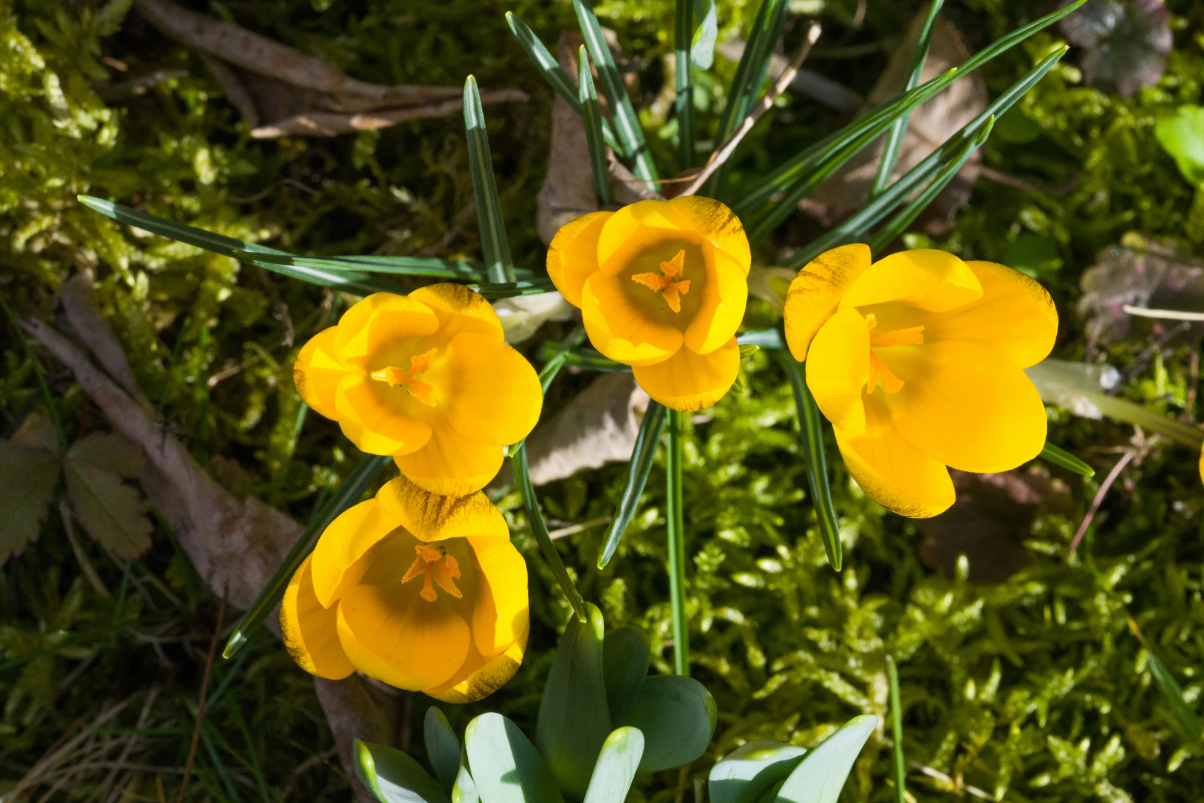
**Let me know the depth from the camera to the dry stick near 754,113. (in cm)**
About 20.8 cm

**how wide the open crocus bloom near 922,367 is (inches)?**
About 1.9 in

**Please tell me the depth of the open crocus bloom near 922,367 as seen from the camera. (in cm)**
About 19.9 cm

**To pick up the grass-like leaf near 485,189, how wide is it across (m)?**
About 0.004 m

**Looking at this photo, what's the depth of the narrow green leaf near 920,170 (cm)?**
About 20.6 cm

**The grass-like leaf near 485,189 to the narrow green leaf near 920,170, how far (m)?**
About 0.080 m

